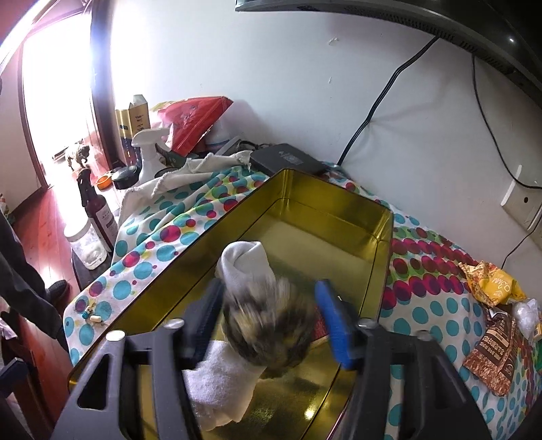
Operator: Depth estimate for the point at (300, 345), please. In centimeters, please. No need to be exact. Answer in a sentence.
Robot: The depth of the point at (300, 345) is 9 centimetres.
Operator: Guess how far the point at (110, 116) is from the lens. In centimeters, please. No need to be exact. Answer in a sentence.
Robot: Along the camera's viewing axis, the point at (110, 116) is 120 centimetres out.
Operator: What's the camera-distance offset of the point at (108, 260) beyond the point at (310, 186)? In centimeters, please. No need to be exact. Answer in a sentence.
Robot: Measured from the camera, the point at (108, 260) sits behind the point at (310, 186) by 9 centimetres.
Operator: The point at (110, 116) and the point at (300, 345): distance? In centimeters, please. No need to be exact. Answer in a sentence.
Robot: The real-world distance between the point at (110, 116) and the point at (300, 345) is approximately 206 centimetres.
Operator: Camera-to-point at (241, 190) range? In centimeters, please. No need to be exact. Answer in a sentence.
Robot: The point at (241, 190) sits 31 centimetres from the camera.
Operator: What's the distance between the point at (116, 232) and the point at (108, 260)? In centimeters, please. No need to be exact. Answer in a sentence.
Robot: The direct distance between the point at (116, 232) and the point at (108, 260) works out to 7 centimetres.
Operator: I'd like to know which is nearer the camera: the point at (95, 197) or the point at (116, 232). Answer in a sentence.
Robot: Comparing the point at (95, 197) and the point at (116, 232), the smaller distance from the camera belongs to the point at (95, 197).
